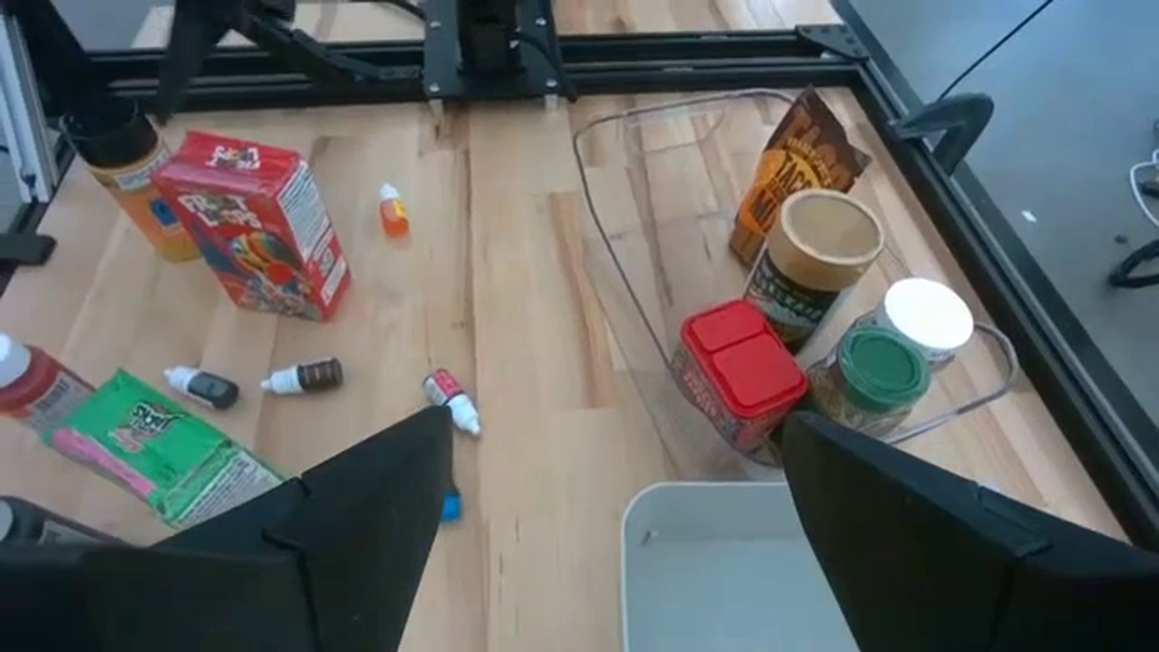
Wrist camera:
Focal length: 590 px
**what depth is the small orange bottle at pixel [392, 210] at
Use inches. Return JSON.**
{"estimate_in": 17.9}

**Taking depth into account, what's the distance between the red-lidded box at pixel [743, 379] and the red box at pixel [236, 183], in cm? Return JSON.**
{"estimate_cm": 29.5}

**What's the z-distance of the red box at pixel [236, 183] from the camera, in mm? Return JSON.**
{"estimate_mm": 323}

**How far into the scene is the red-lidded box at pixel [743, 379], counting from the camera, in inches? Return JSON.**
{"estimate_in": 12.0}

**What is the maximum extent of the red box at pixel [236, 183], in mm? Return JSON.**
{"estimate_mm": 135}

